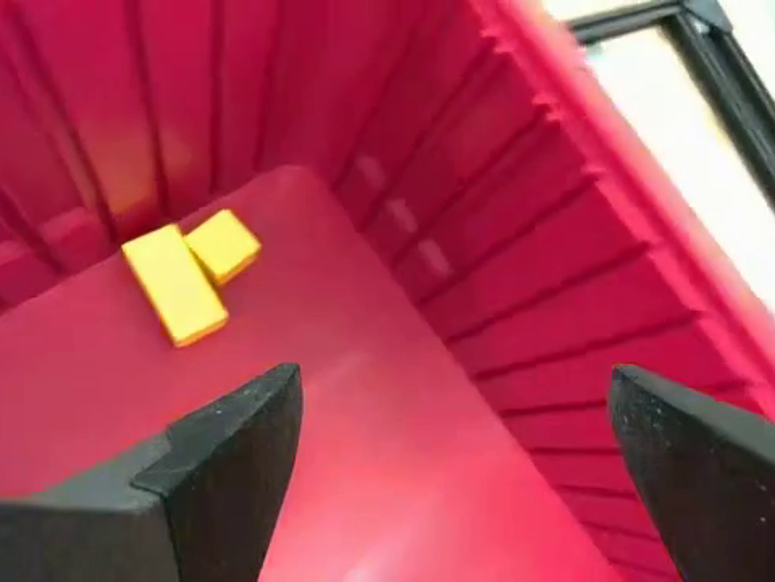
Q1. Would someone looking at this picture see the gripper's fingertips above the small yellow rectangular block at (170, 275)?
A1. no

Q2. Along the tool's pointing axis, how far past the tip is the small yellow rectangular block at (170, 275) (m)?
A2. 0.172 m

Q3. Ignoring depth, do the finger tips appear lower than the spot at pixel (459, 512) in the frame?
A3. no

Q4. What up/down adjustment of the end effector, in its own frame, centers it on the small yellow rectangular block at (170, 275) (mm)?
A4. down: 31 mm

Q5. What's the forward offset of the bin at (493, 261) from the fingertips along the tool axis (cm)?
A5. 16.8 cm

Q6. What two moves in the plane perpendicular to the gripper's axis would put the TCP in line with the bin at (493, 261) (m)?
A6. right: 0.033 m and down: 0.021 m

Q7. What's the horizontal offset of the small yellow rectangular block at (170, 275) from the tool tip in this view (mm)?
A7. left: 140 mm

